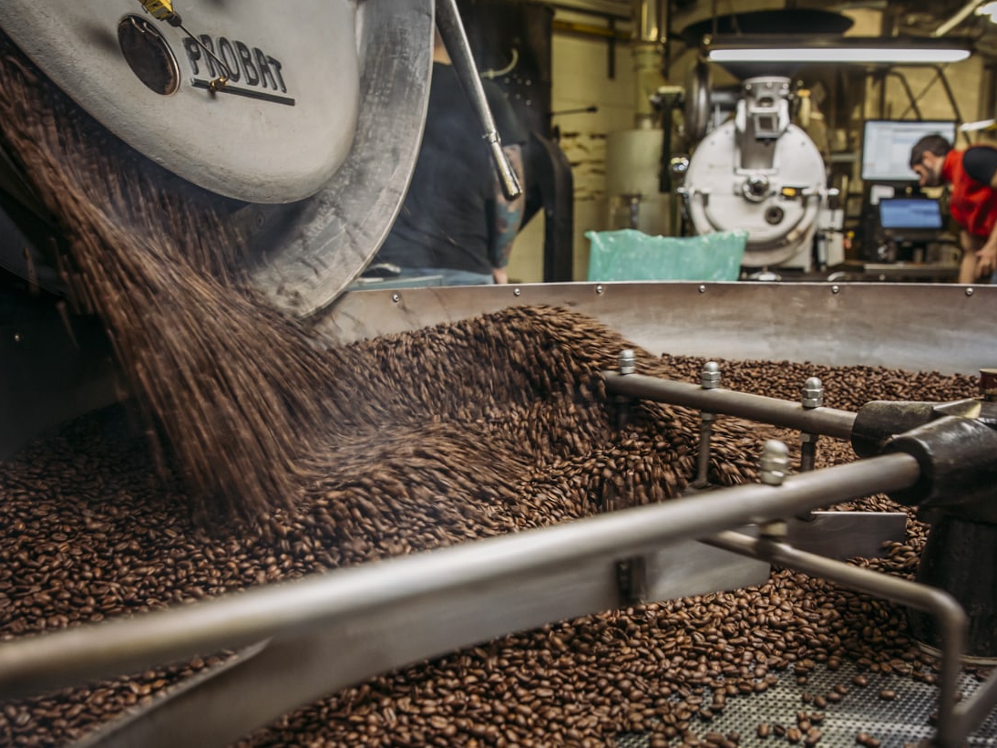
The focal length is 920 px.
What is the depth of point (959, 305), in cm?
237.8
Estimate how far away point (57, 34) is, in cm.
158.6
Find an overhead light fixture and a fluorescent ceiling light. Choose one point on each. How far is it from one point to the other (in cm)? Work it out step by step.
Overhead light fixture: at (830, 50), depth: about 411.3 cm
Fluorescent ceiling light: at (840, 56), depth: about 416.0 cm
Offset in the image plane: about 6.3 cm
Depth offset = 416.0 - 411.3 = 4.7 cm
Distance = sqrt(offset in the image plane^2 + depth offset^2) = sqrt(6.3^2 + 4.7^2) = 7.9 cm
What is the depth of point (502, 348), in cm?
196.2
